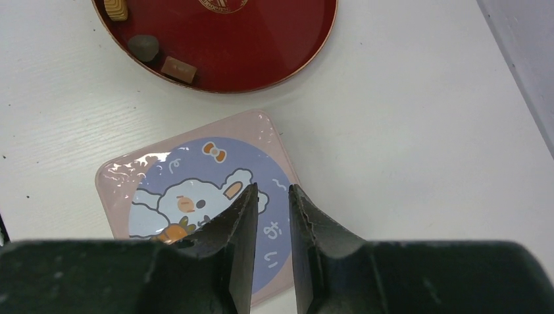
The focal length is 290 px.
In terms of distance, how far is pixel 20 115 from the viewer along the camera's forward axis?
1.009ft

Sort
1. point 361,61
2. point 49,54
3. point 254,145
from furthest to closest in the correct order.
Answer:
point 361,61, point 49,54, point 254,145

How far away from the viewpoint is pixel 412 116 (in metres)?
0.401

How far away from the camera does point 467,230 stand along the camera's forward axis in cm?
39.2

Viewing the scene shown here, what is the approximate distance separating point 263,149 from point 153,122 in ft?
0.462

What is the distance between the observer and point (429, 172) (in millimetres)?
393

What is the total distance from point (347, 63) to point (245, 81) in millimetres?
145

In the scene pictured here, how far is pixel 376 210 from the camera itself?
37.0 cm

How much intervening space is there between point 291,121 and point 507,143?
0.336m

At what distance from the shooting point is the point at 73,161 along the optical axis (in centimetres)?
31.1

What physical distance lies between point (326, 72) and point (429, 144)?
17.8cm

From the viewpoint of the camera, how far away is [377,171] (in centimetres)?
37.9

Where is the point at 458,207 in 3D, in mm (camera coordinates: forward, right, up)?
(395, 254, -71)

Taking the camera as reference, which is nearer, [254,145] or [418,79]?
[254,145]

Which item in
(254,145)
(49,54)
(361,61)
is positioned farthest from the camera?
(361,61)

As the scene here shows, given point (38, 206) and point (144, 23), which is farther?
point (144, 23)

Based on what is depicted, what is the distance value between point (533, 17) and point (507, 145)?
0.191 metres

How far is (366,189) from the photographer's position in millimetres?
372

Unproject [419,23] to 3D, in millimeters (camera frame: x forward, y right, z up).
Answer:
(426, 215, 201)

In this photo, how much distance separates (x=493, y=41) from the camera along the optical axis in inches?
17.71

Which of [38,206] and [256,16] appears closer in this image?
[38,206]

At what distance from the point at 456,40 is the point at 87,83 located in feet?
1.693

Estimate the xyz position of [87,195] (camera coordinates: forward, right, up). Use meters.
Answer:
(0.309, -0.209, -0.043)
